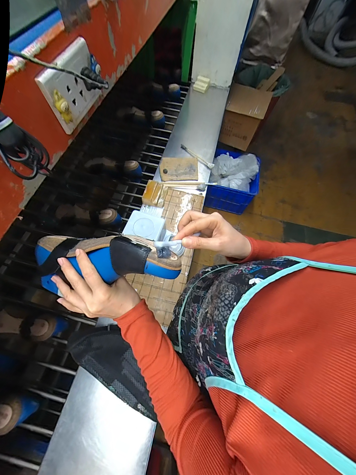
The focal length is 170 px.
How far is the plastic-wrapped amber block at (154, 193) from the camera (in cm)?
65.8
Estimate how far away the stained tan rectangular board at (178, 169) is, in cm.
74.1
